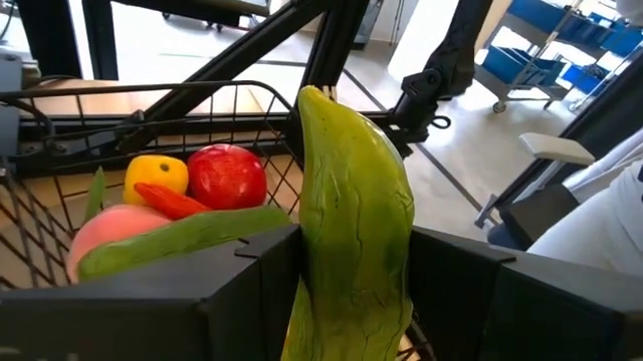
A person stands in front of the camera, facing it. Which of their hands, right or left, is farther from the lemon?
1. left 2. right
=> 1
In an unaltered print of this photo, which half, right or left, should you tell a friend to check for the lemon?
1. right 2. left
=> 2
